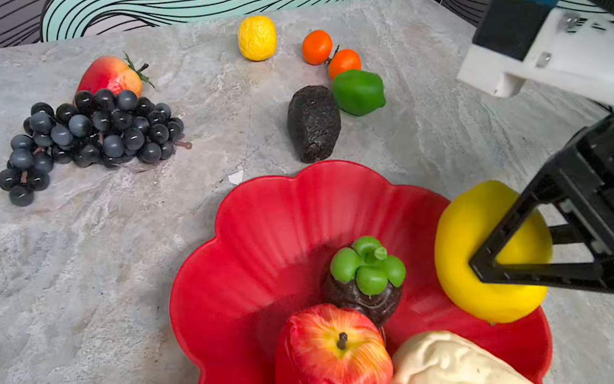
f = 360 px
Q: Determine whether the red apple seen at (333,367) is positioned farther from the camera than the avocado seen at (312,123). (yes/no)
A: no
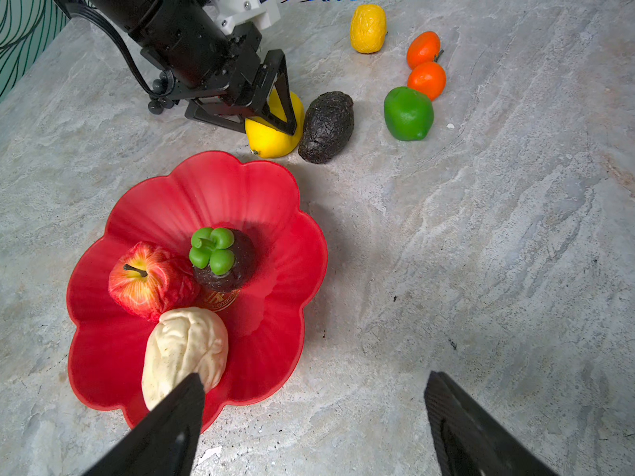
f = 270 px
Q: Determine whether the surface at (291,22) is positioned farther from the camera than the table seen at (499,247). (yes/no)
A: yes
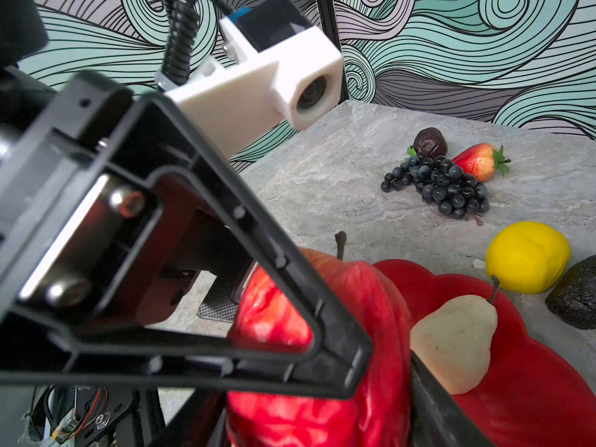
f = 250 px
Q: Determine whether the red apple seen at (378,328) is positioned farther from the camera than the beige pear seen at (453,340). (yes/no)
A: no
